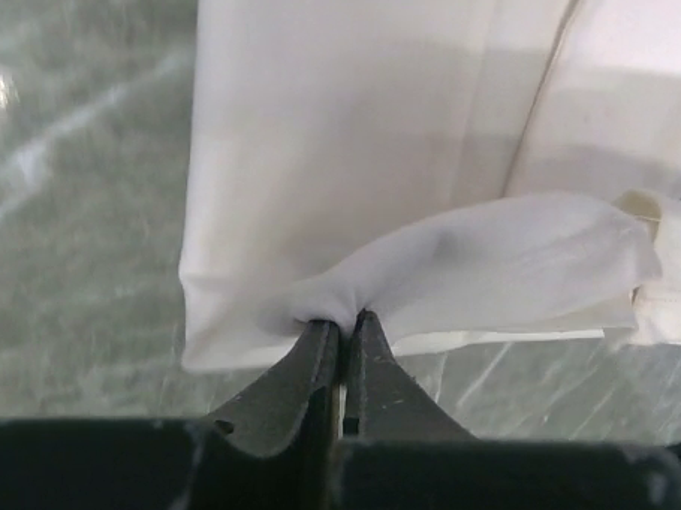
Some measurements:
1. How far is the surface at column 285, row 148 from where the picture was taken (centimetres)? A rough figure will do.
22 cm.
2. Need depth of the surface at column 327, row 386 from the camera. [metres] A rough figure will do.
0.09 m.
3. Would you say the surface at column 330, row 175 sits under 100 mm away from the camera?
No.
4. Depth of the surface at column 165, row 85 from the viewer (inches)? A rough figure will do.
8 in.
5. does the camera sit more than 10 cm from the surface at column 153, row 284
Yes.
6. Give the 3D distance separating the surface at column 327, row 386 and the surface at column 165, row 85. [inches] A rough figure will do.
6 in.
